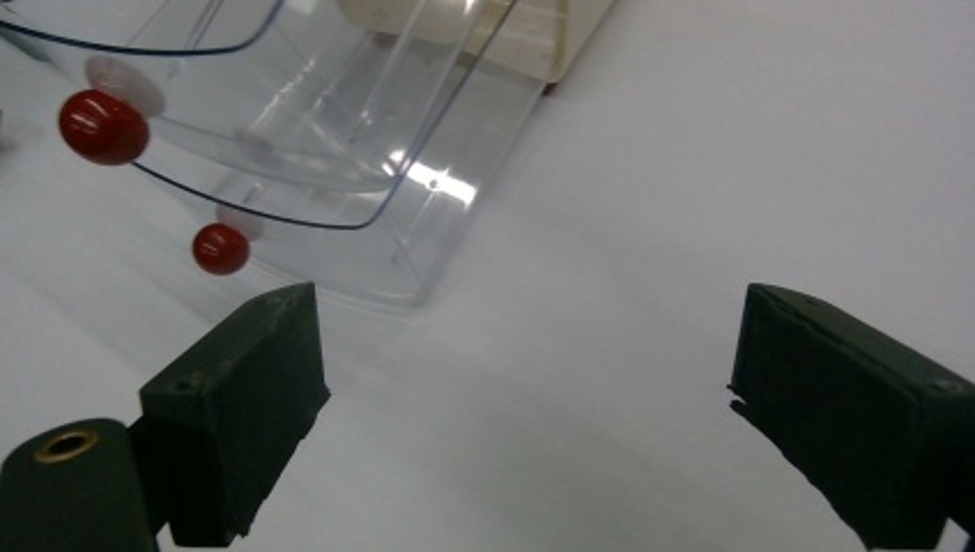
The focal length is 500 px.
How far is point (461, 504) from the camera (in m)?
0.149
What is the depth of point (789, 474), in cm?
14.7
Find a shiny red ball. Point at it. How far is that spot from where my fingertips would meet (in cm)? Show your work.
Where the fingertips would meet: at (526, 304), depth ≈ 11.2 cm
Shiny red ball: at (102, 125), depth ≈ 11.3 cm
Forward = object depth − fingertip depth = 11.3 − 11.2 = 0.1 cm
Right of the fingertips ≈ -9.6 cm
Down from the fingertips ≈ -4.1 cm
Total distance = √(forward² + right² + down²) = √(0.1² + (-9.6)² + (-4.1)²) = 10.4 cm
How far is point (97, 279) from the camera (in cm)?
19.9
